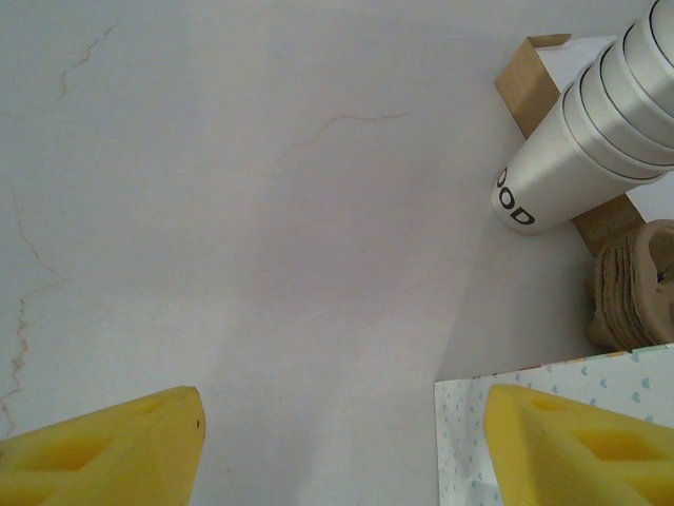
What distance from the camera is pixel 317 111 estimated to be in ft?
1.203

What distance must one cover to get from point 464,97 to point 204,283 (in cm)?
30.7

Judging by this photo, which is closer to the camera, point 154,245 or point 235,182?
point 154,245

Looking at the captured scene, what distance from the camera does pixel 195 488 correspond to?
0.242 m

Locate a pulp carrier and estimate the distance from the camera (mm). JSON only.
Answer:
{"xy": [637, 285], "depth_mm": 274}

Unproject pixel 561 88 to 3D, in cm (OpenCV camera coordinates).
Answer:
(20.0, -14.6, 36.5)

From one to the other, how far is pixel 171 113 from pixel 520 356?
0.338 m

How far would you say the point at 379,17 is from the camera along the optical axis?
43.1 cm

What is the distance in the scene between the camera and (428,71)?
0.415m

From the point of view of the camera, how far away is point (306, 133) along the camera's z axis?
0.355 m

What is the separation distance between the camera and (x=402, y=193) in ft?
1.154

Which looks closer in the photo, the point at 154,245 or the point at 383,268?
the point at 154,245

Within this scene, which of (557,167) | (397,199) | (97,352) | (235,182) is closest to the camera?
(97,352)

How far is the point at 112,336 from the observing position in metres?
0.264

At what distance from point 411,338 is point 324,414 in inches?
3.25

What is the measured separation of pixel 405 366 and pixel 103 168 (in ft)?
0.870

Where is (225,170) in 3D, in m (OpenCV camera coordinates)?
(-0.088, -0.065, 0.326)

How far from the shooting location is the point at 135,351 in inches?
10.35
